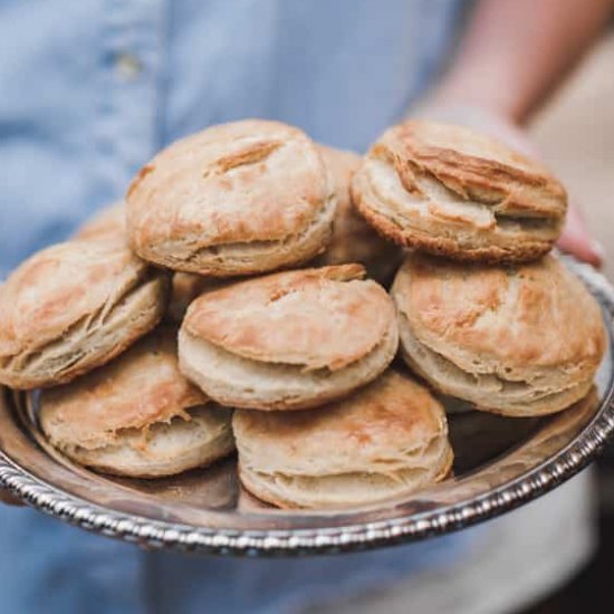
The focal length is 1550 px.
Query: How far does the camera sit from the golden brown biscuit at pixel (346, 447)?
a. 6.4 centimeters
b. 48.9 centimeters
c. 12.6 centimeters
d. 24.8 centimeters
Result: b
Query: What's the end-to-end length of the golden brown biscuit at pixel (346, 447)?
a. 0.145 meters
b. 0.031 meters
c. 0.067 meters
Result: c
